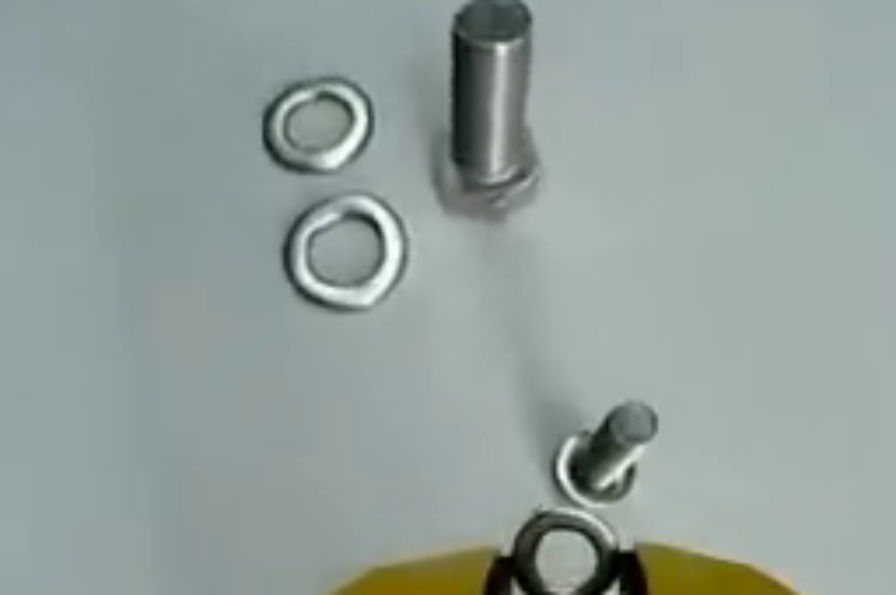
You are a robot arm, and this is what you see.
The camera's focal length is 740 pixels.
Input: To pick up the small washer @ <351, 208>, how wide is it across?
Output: Width-wise, the small washer @ <351, 208> comes in at 1.4in.
